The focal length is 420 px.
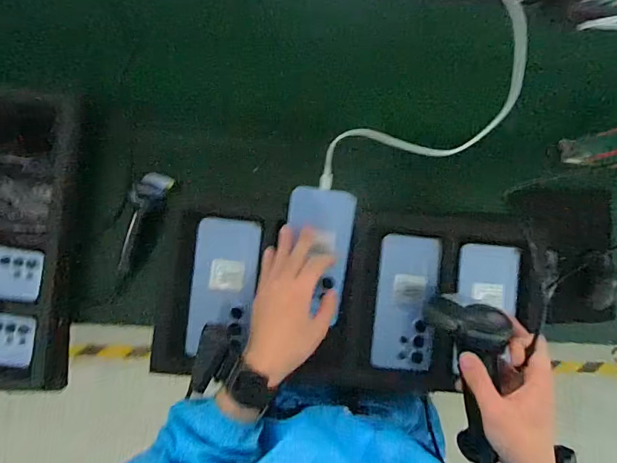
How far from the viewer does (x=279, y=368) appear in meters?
0.418

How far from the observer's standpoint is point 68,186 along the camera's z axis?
0.706 metres

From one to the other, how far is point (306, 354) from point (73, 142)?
0.557 metres

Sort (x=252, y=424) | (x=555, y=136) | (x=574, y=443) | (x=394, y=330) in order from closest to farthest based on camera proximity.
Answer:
(x=252, y=424) → (x=394, y=330) → (x=555, y=136) → (x=574, y=443)

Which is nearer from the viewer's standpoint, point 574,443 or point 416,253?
point 416,253

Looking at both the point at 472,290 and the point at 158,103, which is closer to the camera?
the point at 472,290

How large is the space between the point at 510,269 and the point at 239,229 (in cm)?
34.9

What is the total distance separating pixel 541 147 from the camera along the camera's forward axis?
2.604 feet

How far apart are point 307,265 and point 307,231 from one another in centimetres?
5.6

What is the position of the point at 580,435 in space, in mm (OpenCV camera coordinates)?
(904, 677, 1390)

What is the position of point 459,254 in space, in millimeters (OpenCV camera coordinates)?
(196, 30, 543)

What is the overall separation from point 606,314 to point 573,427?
2.884 ft

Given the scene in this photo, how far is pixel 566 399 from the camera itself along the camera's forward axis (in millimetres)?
1431

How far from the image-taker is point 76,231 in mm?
710

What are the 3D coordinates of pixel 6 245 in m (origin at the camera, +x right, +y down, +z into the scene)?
(-0.494, 0.024, 0.683)

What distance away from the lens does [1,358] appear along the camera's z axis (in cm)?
67.5

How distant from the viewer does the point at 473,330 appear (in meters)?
0.428

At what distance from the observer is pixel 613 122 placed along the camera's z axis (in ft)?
2.376

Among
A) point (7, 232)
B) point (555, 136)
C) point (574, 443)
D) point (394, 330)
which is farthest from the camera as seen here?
point (574, 443)

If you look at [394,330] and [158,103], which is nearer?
[394,330]

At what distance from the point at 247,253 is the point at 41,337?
416 mm

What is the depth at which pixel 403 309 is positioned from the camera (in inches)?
20.97

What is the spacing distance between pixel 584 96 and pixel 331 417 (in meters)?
0.686
